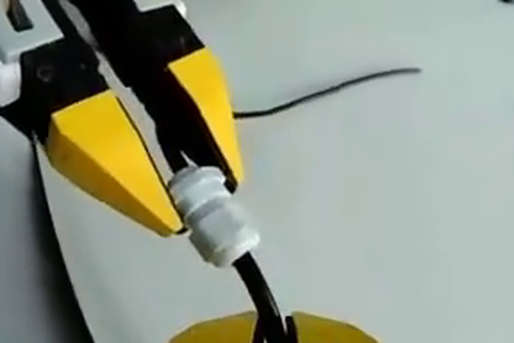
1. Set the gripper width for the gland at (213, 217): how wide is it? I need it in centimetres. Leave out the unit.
2
